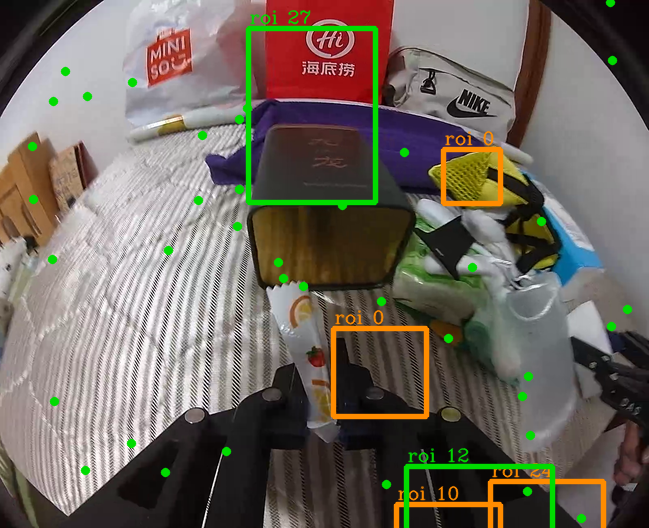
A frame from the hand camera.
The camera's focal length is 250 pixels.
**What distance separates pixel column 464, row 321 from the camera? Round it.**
13 centimetres or so.

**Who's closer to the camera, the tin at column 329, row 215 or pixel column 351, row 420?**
The closer one is pixel column 351, row 420.

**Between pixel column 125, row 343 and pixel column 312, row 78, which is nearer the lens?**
Pixel column 125, row 343, by the look of it.

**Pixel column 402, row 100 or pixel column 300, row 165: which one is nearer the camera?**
The nearer one is pixel column 300, row 165.

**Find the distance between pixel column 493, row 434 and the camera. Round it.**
Around 10 centimetres.

